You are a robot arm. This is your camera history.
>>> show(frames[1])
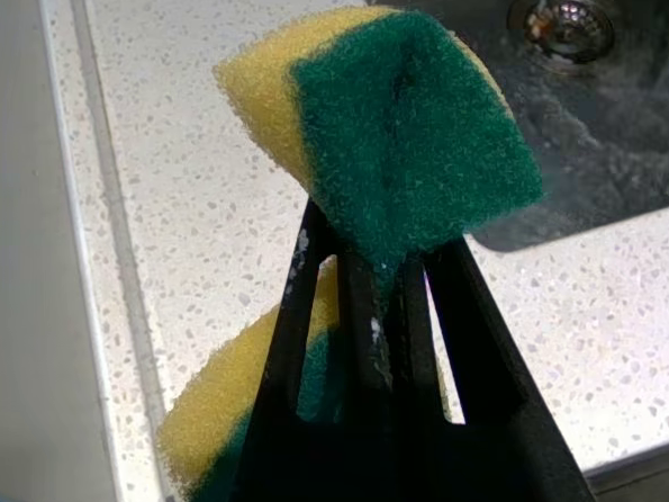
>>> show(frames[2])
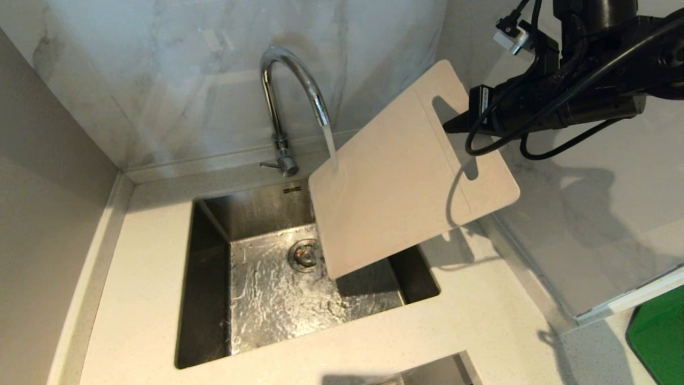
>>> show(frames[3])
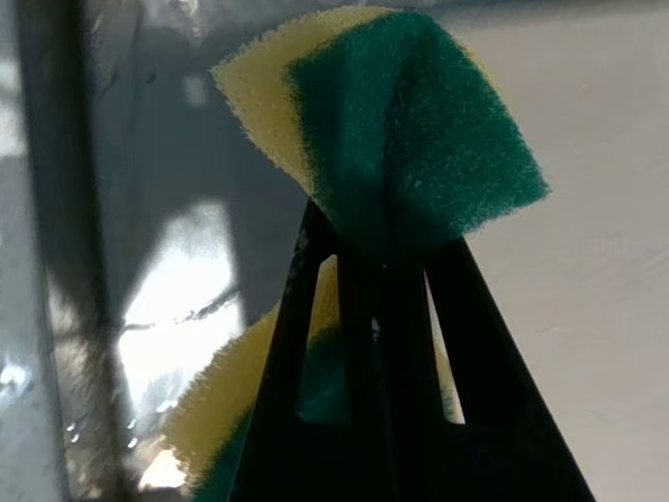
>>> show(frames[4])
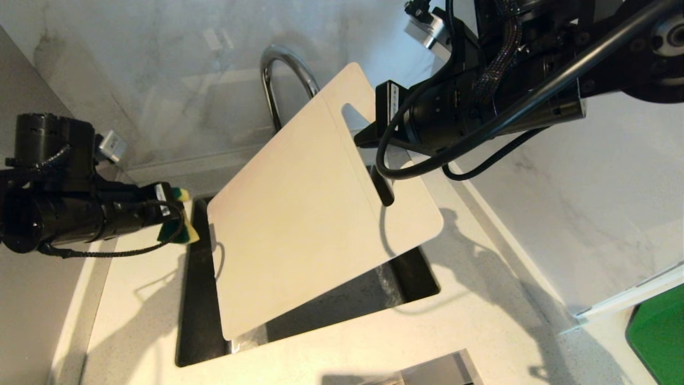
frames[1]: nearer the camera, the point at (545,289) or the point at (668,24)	point at (545,289)
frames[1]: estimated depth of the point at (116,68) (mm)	389
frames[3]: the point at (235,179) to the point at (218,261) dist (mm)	59
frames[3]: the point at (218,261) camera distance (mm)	508
